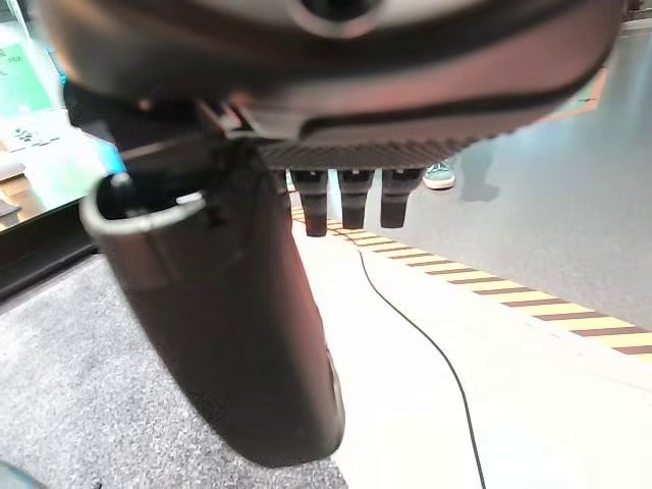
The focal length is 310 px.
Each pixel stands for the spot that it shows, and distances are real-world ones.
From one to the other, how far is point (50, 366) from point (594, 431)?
31.73 inches

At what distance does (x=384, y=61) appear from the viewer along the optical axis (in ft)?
0.141

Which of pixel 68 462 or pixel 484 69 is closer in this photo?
pixel 484 69

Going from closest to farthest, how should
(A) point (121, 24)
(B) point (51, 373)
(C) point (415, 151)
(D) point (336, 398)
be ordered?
(A) point (121, 24) < (C) point (415, 151) < (D) point (336, 398) < (B) point (51, 373)

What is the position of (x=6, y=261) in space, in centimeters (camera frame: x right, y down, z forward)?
(-71.0, 1.5, 67.2)

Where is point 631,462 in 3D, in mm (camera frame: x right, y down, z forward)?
(318, 217, 314)

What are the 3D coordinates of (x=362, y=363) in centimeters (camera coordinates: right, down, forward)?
(5.7, 17.4, 49.4)

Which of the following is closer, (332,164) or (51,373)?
(332,164)

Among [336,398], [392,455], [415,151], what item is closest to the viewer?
[415,151]

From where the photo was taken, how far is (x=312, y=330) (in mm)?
63

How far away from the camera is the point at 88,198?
43 millimetres

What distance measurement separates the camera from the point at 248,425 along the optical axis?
0.061m

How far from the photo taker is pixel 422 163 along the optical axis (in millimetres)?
72

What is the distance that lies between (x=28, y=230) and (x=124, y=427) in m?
0.556

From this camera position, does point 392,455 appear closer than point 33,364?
Yes

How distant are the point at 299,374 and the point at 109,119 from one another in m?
0.053

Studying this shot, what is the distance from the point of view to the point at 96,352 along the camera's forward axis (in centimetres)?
54.9

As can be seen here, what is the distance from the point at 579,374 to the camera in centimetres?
40.8

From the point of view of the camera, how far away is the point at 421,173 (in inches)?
4.71

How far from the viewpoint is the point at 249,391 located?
2.22 inches

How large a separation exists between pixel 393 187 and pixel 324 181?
31 millimetres

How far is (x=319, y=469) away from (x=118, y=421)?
0.302 m

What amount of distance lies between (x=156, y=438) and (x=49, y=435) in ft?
0.528
